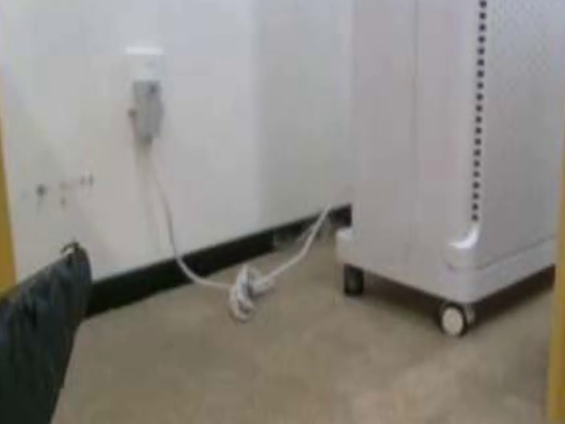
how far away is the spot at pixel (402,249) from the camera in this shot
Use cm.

~114.5 cm

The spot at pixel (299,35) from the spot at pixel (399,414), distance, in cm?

~88.0 cm

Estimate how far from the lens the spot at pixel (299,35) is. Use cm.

~156.1 cm

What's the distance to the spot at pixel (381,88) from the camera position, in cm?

~113.4 cm

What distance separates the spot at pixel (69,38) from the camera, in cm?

~118.7 cm

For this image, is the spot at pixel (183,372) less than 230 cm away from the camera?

Yep

